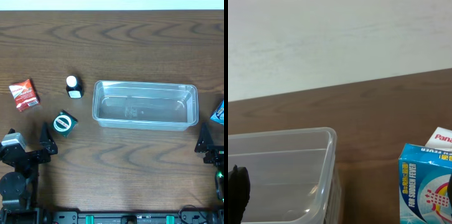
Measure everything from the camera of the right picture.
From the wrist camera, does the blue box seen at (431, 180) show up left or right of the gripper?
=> Right!
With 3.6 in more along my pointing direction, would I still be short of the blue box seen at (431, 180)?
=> No
